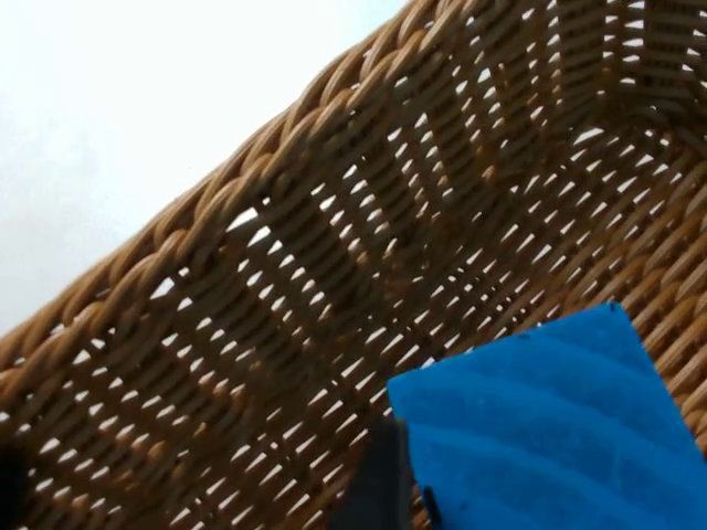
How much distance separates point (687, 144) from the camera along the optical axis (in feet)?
0.980

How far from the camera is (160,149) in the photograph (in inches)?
15.40

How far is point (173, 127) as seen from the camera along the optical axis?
0.396m

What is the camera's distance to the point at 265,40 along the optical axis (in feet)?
1.351

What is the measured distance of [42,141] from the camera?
1.350 feet

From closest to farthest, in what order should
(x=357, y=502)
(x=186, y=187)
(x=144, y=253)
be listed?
1. (x=357, y=502)
2. (x=144, y=253)
3. (x=186, y=187)

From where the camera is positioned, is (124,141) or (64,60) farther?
(64,60)

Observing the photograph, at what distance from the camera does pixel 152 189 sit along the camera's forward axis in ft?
1.245

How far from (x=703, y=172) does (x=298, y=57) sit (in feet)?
0.750

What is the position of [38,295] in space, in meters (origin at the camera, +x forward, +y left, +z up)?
(0.364, 0.168, -0.006)

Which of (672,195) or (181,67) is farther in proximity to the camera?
(181,67)

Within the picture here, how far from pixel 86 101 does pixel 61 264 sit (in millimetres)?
114

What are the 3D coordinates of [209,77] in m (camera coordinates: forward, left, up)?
(0.408, 0.086, 0.124)

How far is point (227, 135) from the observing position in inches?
15.18

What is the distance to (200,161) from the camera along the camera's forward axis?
1.251 ft

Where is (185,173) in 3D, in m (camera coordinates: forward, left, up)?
(0.380, 0.094, 0.062)

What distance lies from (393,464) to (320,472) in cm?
18.0

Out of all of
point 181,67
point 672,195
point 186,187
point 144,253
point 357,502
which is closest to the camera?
point 357,502

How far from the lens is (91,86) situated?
0.424 meters

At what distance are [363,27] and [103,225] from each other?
19.0 cm

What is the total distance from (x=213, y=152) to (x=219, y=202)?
20.7 cm

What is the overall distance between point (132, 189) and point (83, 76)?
101mm

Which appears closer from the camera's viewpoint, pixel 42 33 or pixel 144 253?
pixel 144 253
